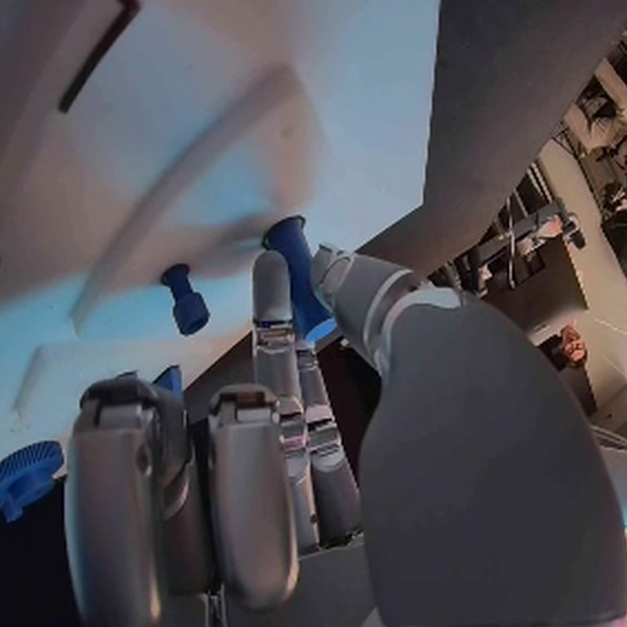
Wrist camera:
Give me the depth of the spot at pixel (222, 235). About 4.6 in.
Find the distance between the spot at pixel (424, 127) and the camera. About 5.2 in.
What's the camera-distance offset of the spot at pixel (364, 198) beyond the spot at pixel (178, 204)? About 3.0 in.
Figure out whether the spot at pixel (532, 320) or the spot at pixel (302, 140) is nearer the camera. The spot at pixel (302, 140).
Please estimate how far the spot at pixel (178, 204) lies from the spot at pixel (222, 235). About 1.1 in.
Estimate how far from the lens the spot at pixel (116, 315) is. About 4.4 in.
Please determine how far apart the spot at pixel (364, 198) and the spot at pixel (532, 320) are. About 57.0 in.
